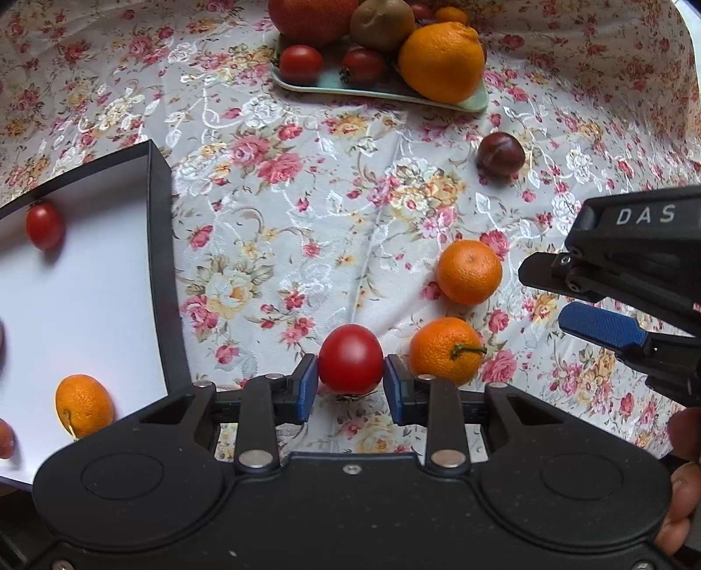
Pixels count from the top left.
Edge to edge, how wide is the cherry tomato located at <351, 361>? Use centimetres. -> 2.9
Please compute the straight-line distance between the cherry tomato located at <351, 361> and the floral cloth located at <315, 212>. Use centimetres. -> 10.9
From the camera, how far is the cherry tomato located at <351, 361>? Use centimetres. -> 13.5
